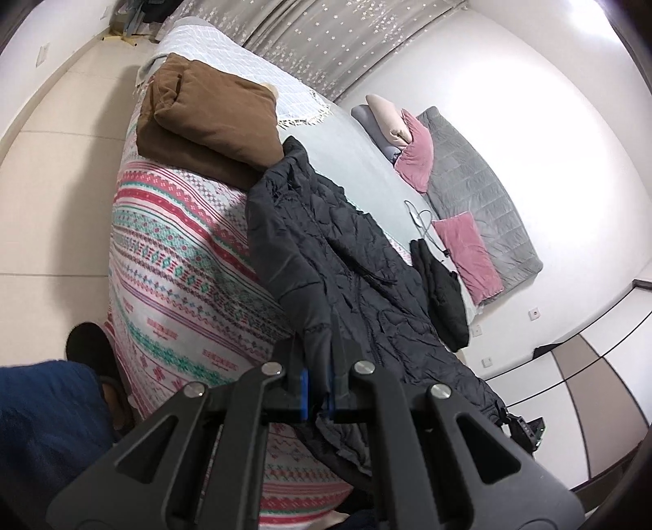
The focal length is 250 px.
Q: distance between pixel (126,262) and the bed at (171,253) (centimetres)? ~6.5 cm
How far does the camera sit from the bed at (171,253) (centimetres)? ~25.5 cm
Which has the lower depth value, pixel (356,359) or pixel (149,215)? pixel (356,359)
